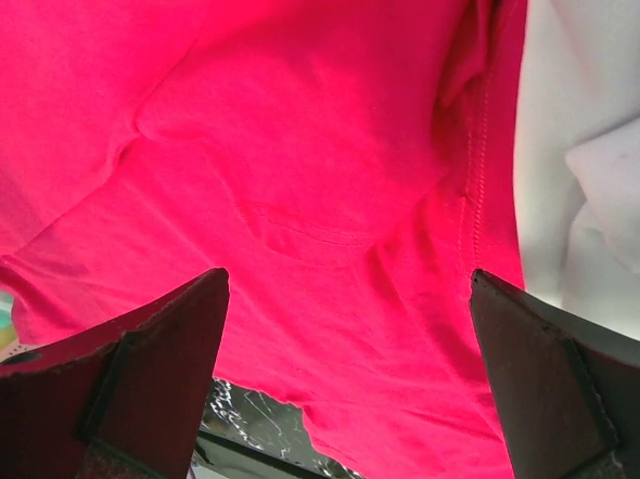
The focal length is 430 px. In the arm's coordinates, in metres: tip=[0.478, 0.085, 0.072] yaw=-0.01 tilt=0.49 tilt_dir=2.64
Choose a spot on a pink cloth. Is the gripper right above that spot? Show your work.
Pink cloth: at (271, 121)
Spot straight below the gripper: (389, 215)
Offset right in the picture ≈ -0.053 m
Offset up in the picture ≈ 0.032 m
Picture right, in the arm's axes = (cos(yaw), sin(yaw)) = (cos(-0.01), sin(-0.01)) = (1.000, -0.010)
Picture up, in the arm's axes = (-sin(yaw), cos(yaw)) = (0.010, 1.000)
Move = offset right × picture right + offset up × picture up = -0.053 × (1.000, -0.010) + 0.032 × (0.010, 1.000) = (-0.053, 0.033) m
New position = tip + move = (0.478, 0.085) + (-0.053, 0.033) = (0.425, 0.118) m
Length of the move = √((-0.053)² + 0.033²) = 0.062 m
Lined up (within 0.02 m)? 0.062 ≥ 0.02, so no
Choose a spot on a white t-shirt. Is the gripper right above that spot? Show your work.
White t-shirt: at (608, 121)
Spot straight below the gripper: (389, 215)
Offset right in the picture ≈ 0.062 m
Offset up in the picture ≈ 0.065 m
Picture right, in the arm's axes = (cos(yaw), sin(yaw)) = (cos(-0.01), sin(-0.01)) = (1.000, -0.010)
Picture up, in the arm's axes = (-sin(yaw), cos(yaw)) = (0.010, 1.000)
Move = offset right × picture right + offset up × picture up = 0.062 × (1.000, -0.010) + 0.065 × (0.010, 1.000) = (0.063, 0.064) m
New position = tip + move = (0.478, 0.085) + (0.063, 0.064) = (0.541, 0.149) m
Length of the move = √(0.063² + 0.064²) = 0.090 m
Lined up (within 0.02 m)? 0.090 ≥ 0.02, so no
